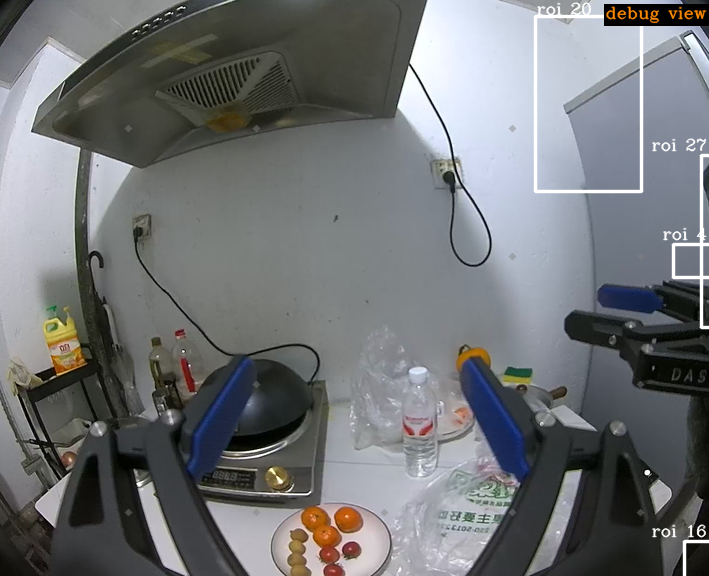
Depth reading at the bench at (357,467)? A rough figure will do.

The scene depth at the bench at (357,467) is 0.52 meters.

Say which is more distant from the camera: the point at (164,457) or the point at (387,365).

Measured from the camera, the farther of the point at (164,457) and the point at (387,365) is the point at (387,365).

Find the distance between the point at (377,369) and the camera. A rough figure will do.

The point at (377,369) appears at a camera distance of 0.57 meters.

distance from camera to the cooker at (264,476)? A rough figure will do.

The camera sees the cooker at (264,476) at a depth of 0.41 meters.

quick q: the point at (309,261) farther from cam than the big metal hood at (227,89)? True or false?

True

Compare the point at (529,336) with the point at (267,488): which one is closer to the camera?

Checking the point at (529,336) against the point at (267,488), the one with less depth is the point at (267,488).

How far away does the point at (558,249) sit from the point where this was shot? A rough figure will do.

The image puts the point at (558,249) at a depth of 0.77 meters.

